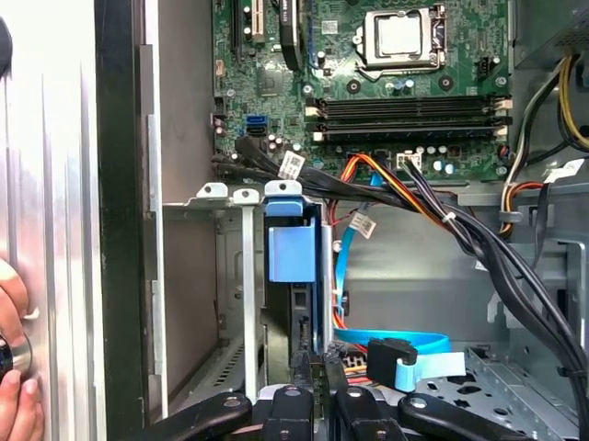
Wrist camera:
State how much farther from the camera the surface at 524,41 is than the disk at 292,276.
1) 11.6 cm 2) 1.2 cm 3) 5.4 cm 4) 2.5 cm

1)

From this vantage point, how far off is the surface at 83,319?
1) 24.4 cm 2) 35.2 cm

2)

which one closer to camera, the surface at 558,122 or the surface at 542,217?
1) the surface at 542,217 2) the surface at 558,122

1)

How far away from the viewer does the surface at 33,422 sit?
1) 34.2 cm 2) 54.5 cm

1)

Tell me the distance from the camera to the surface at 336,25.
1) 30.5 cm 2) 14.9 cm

1)

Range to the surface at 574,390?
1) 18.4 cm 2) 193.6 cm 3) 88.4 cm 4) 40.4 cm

1)

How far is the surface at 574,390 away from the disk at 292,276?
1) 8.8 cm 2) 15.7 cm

2)

